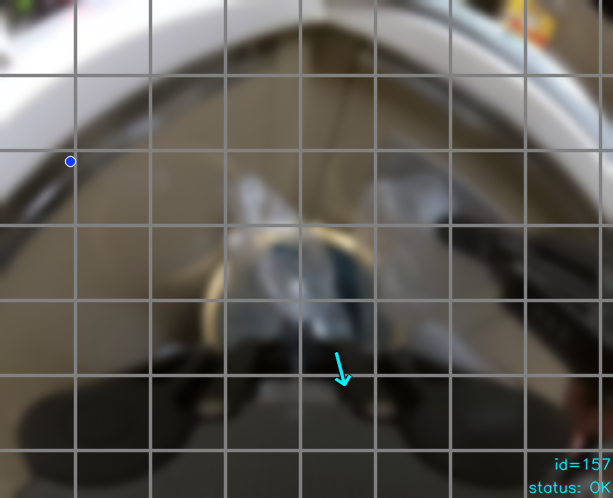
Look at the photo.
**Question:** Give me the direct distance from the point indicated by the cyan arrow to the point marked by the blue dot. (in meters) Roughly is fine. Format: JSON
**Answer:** {"value_m": 0.17}

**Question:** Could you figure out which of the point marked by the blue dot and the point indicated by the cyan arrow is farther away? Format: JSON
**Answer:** {"value": "point marked by the blue dot"}

